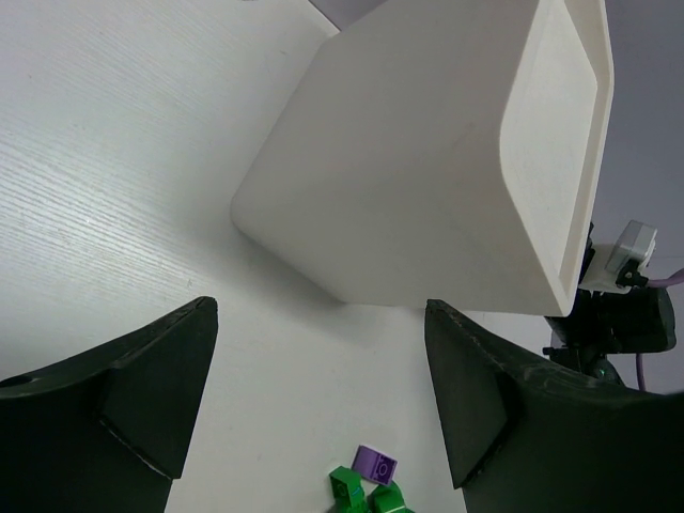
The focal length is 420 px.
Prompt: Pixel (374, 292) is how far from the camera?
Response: 41.8 cm

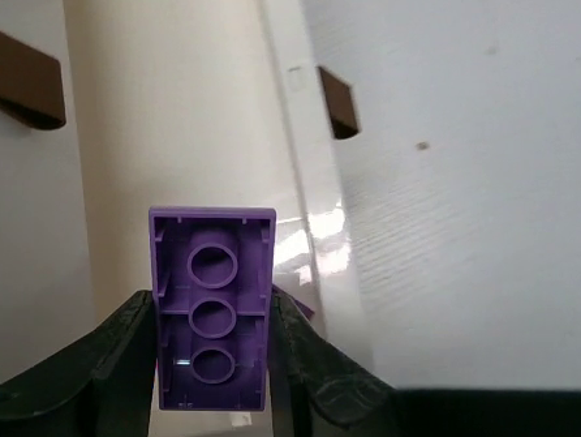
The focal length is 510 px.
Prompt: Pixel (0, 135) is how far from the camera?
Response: 13.7 cm

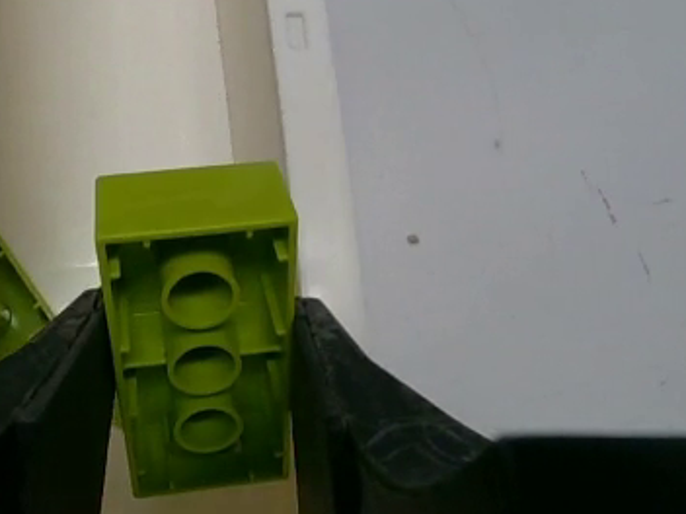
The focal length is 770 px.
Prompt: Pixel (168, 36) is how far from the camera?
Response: 22.8 cm

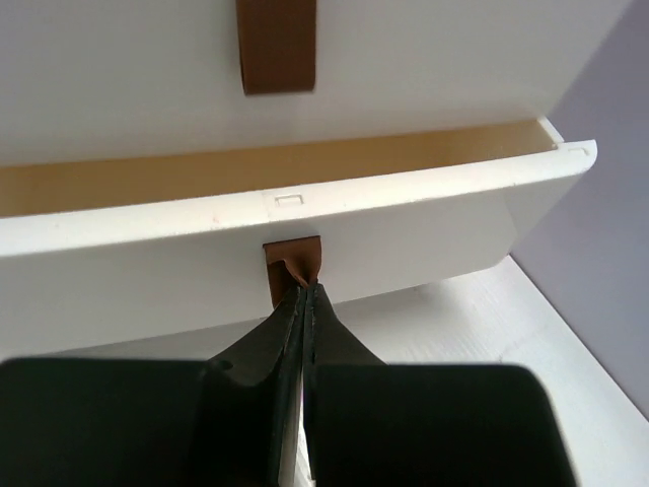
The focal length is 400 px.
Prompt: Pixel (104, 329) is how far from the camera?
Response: 15.7 cm

